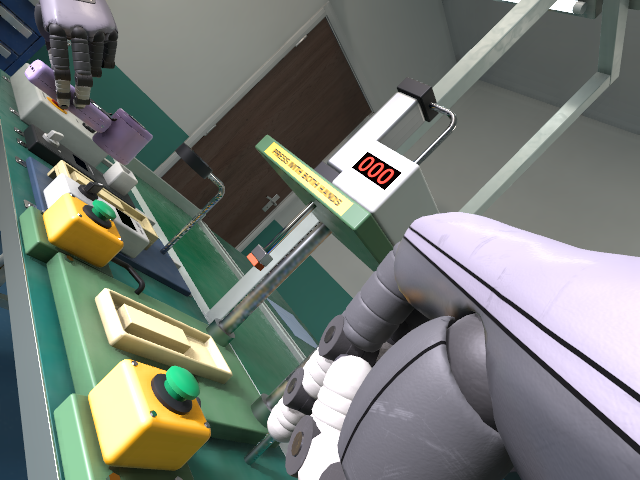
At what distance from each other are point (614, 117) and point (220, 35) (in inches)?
90.87

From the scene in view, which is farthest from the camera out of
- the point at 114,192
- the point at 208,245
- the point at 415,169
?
the point at 208,245

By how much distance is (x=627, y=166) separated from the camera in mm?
2376

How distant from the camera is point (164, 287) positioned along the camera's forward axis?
73.0 cm

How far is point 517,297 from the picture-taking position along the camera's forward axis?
67 mm

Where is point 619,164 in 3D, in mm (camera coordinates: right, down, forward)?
(1728, -436, 2402)

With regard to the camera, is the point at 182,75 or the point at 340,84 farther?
the point at 340,84

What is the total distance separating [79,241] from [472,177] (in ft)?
8.818

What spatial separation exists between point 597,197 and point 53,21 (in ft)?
8.770

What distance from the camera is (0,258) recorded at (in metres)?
1.218

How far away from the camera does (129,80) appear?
2028 millimetres

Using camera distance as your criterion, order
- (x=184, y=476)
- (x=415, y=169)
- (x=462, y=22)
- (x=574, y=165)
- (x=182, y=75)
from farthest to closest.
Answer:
(x=462, y=22)
(x=574, y=165)
(x=182, y=75)
(x=415, y=169)
(x=184, y=476)

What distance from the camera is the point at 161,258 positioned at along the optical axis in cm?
80.4

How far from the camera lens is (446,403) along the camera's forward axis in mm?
70

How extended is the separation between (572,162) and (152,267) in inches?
103.39

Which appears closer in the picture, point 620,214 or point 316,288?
point 620,214

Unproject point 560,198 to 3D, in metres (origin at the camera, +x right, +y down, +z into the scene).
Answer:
(1.422, -0.245, 2.462)

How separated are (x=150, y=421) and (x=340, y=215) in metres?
0.248

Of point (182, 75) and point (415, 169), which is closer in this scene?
point (415, 169)

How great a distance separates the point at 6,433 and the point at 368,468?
150.8 cm

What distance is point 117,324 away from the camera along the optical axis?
1.374ft

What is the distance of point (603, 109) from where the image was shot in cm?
248.8

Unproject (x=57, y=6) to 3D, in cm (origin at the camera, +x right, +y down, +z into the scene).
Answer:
(-29.6, -26.3, 47.0)
